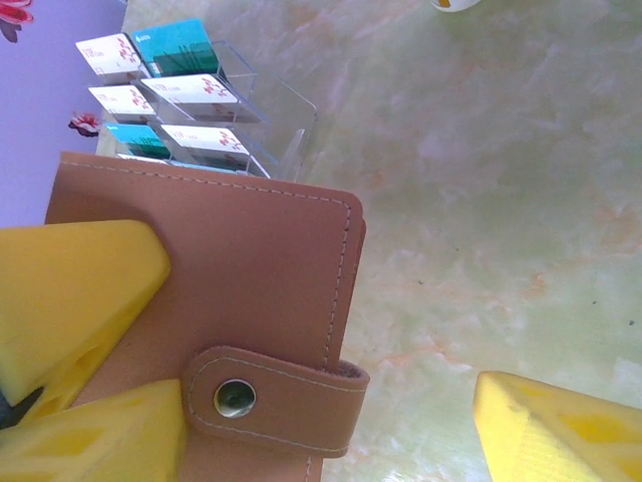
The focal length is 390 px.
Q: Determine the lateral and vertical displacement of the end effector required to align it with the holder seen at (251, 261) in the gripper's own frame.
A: 19 millimetres left / 29 millimetres up.
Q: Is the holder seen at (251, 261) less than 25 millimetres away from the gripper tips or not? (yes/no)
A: No.
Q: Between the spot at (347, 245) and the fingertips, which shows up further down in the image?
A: The fingertips.
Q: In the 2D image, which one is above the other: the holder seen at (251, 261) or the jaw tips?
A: The holder seen at (251, 261).
